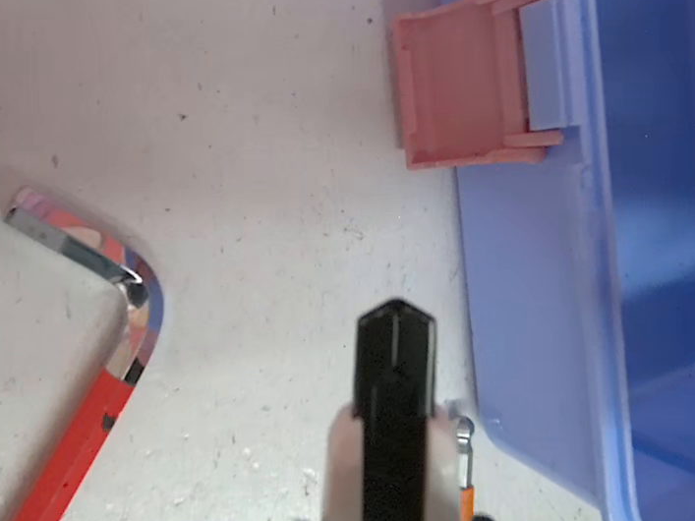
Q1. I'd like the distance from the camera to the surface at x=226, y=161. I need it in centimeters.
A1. Around 20.0cm.

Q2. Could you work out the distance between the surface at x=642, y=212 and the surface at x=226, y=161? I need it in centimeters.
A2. Around 18.1cm.

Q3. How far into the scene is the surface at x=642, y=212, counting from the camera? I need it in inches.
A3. Around 10.9in.

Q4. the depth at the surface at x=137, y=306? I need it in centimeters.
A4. Around 18.4cm.

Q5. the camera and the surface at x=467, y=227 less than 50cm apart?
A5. Yes.

